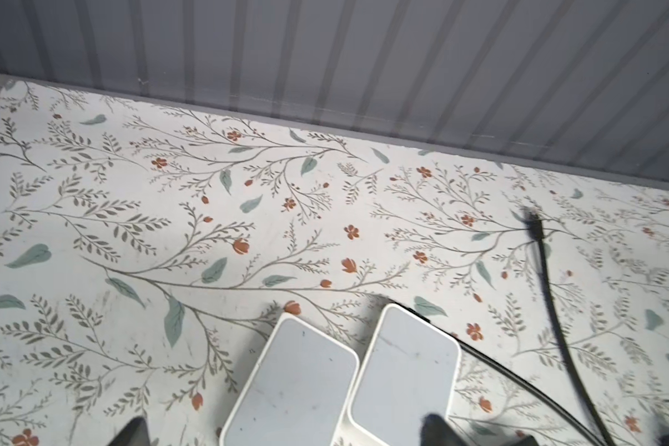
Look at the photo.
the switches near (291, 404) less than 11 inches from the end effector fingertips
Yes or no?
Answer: Yes
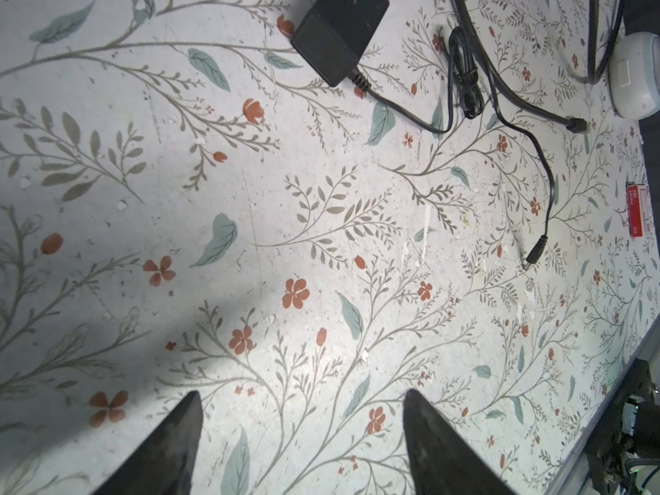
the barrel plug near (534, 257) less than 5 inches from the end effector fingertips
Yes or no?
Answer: No
